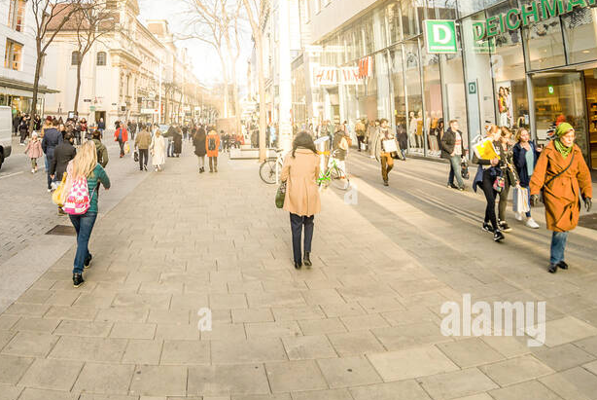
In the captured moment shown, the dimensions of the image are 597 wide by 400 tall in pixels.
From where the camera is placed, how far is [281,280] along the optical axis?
17.5 feet

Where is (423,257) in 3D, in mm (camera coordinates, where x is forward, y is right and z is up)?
(6594, 1564, -647)

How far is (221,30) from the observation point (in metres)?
23.2

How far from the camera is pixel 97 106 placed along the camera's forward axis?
52.4m

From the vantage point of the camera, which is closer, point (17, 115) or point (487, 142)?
point (487, 142)

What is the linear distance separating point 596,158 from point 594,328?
37.8 ft

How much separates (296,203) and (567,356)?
2817 mm

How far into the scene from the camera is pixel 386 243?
7.15 metres

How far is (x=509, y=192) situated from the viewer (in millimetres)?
9705

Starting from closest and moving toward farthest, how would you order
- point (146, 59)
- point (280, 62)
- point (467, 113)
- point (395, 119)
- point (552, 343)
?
point (552, 343) → point (280, 62) → point (467, 113) → point (395, 119) → point (146, 59)

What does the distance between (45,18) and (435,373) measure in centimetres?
2976

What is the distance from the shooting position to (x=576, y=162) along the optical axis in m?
6.28

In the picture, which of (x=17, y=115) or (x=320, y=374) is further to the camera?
(x=17, y=115)

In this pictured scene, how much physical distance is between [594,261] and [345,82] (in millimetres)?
10042

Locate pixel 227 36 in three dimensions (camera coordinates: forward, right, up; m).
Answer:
(23.54, -4.54, 10.17)

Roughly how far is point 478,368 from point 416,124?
1718 cm

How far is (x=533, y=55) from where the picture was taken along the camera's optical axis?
14.5 meters

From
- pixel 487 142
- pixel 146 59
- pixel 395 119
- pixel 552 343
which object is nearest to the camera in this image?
pixel 552 343

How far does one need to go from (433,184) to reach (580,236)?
204 inches

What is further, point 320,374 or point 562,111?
point 562,111

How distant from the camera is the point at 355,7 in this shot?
2312cm

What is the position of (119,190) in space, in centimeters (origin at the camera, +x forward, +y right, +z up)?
(1097, -515, 32)

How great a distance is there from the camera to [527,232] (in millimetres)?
8342
